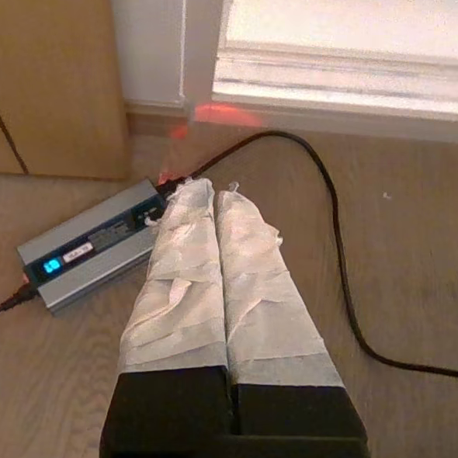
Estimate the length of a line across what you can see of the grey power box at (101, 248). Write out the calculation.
True size ~ 10.4 cm
Endpoints: (81, 212), (116, 275)
Size in pixels = sqrt((116 - 81)**2 + (275 - 212)**2) = 72 px
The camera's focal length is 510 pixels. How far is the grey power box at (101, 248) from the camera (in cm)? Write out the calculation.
Distance = focal length * true size / size in pixels = 510 * 10.4 / 72 = 73.7 cm
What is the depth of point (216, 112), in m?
0.83
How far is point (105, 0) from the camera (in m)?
0.47
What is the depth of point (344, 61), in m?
0.81
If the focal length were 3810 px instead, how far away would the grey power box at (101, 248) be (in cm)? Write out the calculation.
Distance = focal length * true size / size in pixels = 3810 * 10.4 / 72 = 550.3 cm
